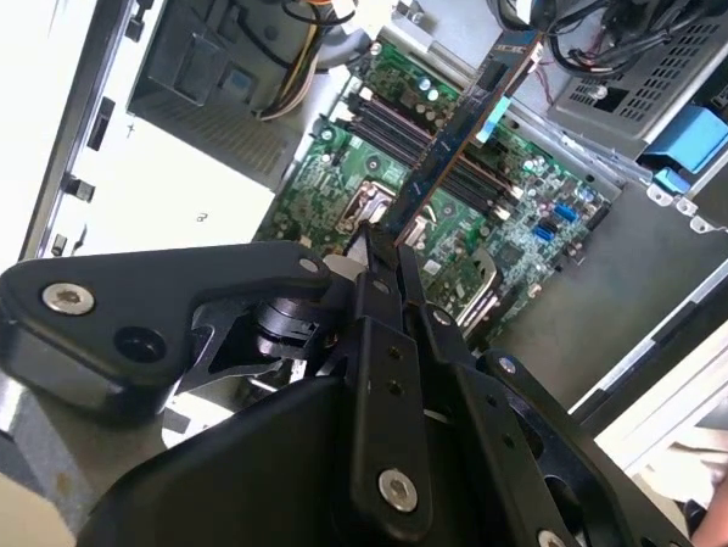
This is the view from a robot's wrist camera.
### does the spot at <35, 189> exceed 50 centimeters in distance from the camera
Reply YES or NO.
NO.

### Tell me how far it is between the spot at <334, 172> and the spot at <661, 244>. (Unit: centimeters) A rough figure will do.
Approximately 25 centimeters.

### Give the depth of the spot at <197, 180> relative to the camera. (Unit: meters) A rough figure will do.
Approximately 0.25 meters.

